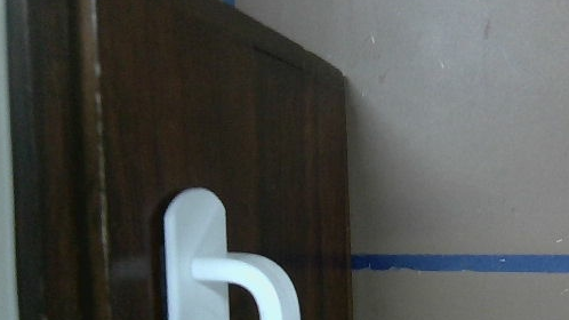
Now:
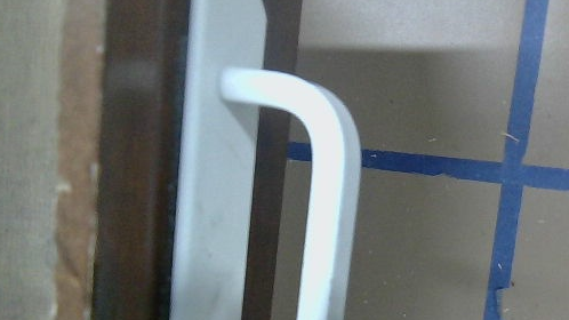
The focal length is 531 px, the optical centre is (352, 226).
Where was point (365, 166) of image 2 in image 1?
[493, 271]
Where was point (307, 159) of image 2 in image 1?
[436, 269]
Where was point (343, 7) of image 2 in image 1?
[453, 131]
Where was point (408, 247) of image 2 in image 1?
out of view
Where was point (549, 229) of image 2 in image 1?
out of view
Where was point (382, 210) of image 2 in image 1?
[518, 310]
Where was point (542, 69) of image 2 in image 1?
out of view
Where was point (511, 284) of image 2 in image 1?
out of view
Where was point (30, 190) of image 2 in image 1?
out of view
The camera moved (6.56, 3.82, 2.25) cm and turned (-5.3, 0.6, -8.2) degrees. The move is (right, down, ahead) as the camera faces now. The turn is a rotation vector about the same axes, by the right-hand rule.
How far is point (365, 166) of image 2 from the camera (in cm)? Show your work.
Match in image 1: (493, 271)
Lens distortion: small
With the camera's turn undone = (493, 271) rotated by (5.3, -0.6, 8.2) degrees = (482, 241)
Parallax in x = 482 - 365 = 117 px
Pixels from centre = 482 - 352 = 130 px
Depth = (focal length * move right - pixels from centre * move ahead) / parallax = (531 * 6.56 - 130 * 2.25) / 117 = (3483.36 - 292.5) / 117 = 3190.86 / 117 = 27.3 cm
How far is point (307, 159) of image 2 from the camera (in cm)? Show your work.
Match in image 1: (436, 269)
Lens distortion: small
With the camera's turn undone = (436, 269) rotated by (5.3, -0.6, 8.2) degrees = (427, 231)
Parallax in x = 427 - 307 = 120 px
Pixels from centre = 427 - 352 = 75 px
Depth = (focal length * move right - pixels from centre * move ahead) / parallax = (531 * 6.56 - 75 * 2.25) / 120 = (3483.36 - 168.75) / 120 = 3314.61 / 120 = 27.6 cm
